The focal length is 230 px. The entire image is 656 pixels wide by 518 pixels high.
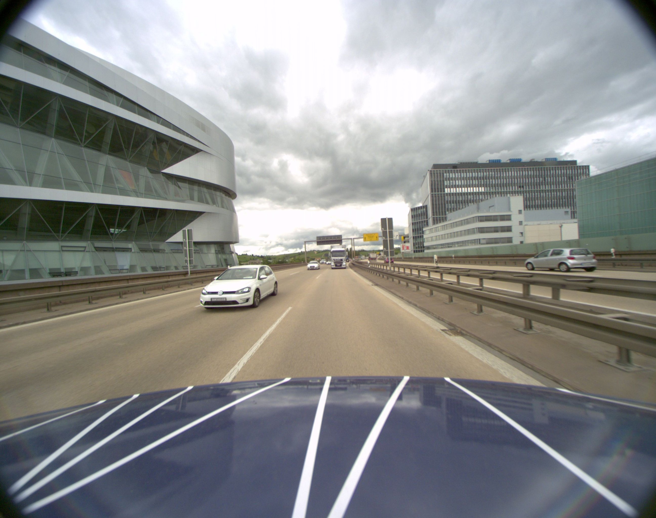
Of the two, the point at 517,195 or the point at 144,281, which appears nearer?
the point at 144,281

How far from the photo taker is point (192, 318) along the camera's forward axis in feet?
23.5

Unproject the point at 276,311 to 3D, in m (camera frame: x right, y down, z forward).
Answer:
(-1.78, 1.67, 7.71)

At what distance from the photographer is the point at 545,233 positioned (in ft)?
247

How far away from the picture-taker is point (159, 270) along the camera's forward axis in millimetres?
42575

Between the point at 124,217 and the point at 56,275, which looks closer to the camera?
the point at 56,275

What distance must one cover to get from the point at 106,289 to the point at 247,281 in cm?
810

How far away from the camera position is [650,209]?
1382 inches

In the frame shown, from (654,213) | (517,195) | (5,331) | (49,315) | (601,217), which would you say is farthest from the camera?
(517,195)

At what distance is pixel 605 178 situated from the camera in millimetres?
40069

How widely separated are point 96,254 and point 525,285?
162 ft

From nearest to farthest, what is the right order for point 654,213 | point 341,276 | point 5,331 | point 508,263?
point 5,331 < point 341,276 < point 508,263 < point 654,213

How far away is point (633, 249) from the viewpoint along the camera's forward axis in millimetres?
14476

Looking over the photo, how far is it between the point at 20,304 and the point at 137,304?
10.5 feet

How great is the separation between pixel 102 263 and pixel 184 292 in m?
33.7

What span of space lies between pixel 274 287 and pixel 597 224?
198ft

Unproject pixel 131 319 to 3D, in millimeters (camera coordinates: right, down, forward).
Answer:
(-6294, 1834, 7337)

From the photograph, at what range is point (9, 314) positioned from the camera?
765 cm

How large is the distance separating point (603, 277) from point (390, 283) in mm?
10259

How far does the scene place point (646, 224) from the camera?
35603 mm

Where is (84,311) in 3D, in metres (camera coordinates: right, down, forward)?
(-8.94, 1.84, 8.41)

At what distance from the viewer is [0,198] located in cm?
2578

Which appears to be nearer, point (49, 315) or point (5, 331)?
point (5, 331)
